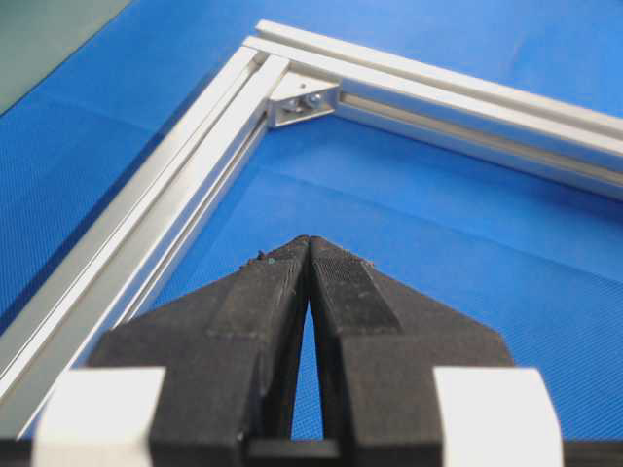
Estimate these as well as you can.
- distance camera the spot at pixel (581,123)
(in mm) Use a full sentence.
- Measured from the camera, the spot at pixel (581,123) is 313 millimetres away.
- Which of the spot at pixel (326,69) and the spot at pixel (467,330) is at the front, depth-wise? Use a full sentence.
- Checking the spot at pixel (326,69) against the spot at pixel (467,330), the one with less depth is the spot at pixel (467,330).
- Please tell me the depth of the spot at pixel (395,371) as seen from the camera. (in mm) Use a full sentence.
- The spot at pixel (395,371) is at a depth of 68 millimetres.
